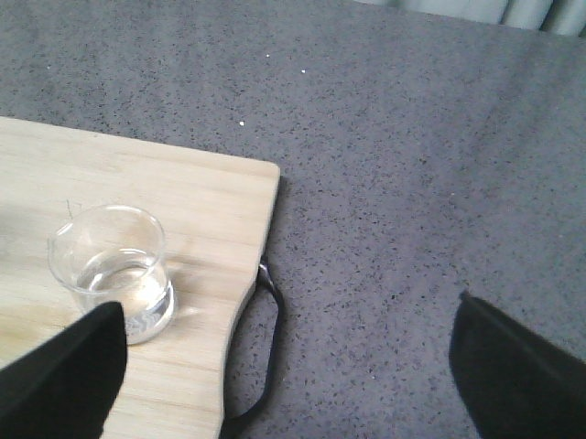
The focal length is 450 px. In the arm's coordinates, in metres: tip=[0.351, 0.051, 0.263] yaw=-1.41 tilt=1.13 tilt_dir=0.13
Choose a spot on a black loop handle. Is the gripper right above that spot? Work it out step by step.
Black loop handle: at (234, 424)
Where the gripper would land: below the picture
Offset right in the picture ≈ -0.023 m
Offset up in the picture ≈ 0.020 m
Picture right, in the arm's axes = (cos(yaw), sin(yaw)) = (cos(-1.41), sin(-1.41)) = (0.160, -0.987)
Picture up, in the arm's axes = (-sin(yaw), cos(yaw)) = (0.987, 0.160)
Move = offset right × picture right + offset up × picture up = -0.023 × (0.160, -0.987) + 0.020 × (0.987, 0.160) = (0.016, 0.026) m
Target = tip + move = (0.351, 0.051) + (0.016, 0.026) = (0.367, 0.077) m
Length of the move = √(0.016² + 0.026²) = 0.031 m
Lined up (within 0.02 m)? 0.031 ≥ 0.02, so no
